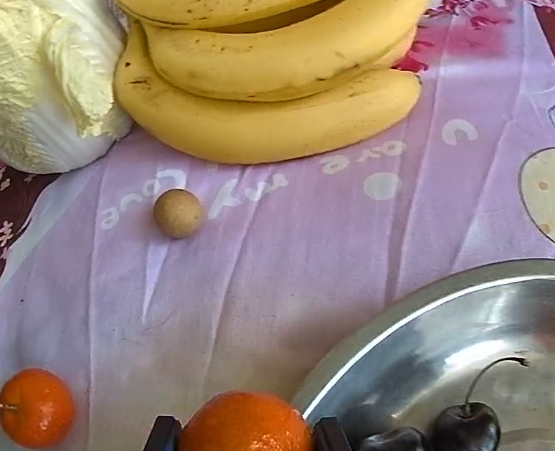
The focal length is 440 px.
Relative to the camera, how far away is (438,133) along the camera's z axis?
22.8cm

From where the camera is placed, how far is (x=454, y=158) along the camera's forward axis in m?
0.214

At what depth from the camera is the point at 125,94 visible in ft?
0.758

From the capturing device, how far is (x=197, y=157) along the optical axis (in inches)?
9.74

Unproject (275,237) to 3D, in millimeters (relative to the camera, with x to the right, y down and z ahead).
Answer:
(-1, 6, 213)

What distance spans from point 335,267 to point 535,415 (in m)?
0.110

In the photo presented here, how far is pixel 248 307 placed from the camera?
0.196 meters

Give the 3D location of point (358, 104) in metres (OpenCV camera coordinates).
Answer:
(0.043, -0.065, 0.226)

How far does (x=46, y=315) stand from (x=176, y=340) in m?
0.086

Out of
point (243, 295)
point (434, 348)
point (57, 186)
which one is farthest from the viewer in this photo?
point (57, 186)

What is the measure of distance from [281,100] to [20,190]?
0.199 meters

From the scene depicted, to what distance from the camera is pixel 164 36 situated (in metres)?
0.213

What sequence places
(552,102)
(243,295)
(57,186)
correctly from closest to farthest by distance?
(243,295) < (552,102) < (57,186)

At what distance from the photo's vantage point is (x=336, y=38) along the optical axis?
202 mm

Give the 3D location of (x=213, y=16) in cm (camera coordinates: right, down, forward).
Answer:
(-2.9, -10.5, 20.0)

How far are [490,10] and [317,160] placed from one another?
20.2 cm

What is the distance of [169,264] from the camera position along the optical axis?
21.9cm

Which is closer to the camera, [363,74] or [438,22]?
[363,74]

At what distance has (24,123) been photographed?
0.206 m

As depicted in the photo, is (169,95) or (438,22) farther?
(438,22)

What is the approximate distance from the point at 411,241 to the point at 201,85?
12.6cm

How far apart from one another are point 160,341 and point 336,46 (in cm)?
16.5

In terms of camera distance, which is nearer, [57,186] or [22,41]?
[22,41]
